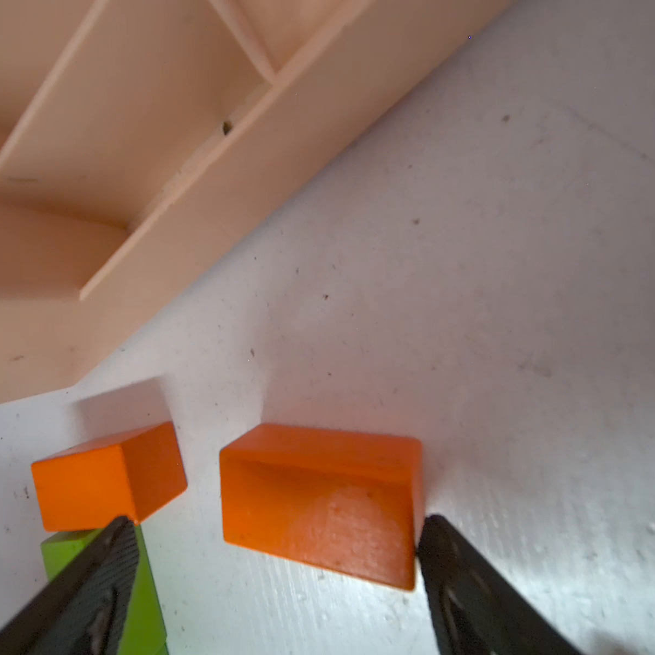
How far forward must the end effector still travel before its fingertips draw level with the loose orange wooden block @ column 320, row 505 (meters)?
Roughly 0.011 m ahead of the tips.
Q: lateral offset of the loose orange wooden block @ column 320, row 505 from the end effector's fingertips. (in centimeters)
It's 1.0 cm right.
